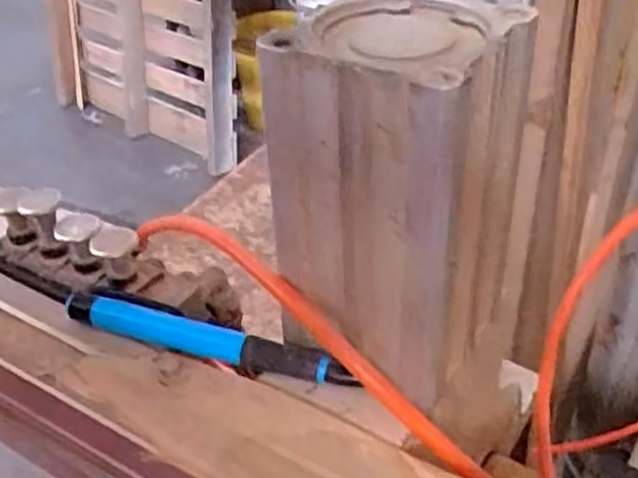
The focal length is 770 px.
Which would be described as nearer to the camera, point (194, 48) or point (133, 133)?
point (194, 48)

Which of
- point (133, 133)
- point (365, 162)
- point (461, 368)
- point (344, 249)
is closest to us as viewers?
point (365, 162)

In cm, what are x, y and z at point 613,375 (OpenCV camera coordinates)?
(33.7, 15.6, 87.9)

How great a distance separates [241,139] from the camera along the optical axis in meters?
2.498

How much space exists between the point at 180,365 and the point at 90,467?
0.072 meters

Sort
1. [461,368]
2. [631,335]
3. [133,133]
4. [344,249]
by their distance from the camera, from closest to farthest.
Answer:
[344,249], [461,368], [631,335], [133,133]

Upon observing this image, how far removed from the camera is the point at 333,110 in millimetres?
220

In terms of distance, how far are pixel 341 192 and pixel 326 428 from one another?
8.0 centimetres

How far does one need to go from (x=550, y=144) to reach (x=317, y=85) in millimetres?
368

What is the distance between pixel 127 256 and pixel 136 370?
4.9 cm

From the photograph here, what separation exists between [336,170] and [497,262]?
0.087 m

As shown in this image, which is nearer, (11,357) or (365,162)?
(365,162)

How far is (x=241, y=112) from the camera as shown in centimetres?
245.7

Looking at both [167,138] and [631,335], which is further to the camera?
[167,138]

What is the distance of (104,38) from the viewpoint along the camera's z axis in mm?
2170

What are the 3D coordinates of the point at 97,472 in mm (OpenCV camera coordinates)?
(-91, 96, 315)

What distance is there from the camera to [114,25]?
6.796 feet

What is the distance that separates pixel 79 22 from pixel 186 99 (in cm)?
38.7

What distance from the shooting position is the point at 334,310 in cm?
26.4

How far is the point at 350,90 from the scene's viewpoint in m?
0.212

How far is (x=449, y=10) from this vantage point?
240mm

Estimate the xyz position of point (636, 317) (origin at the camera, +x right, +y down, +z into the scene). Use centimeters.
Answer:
(33.7, 8.4, 81.8)

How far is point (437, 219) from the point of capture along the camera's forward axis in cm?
23.5
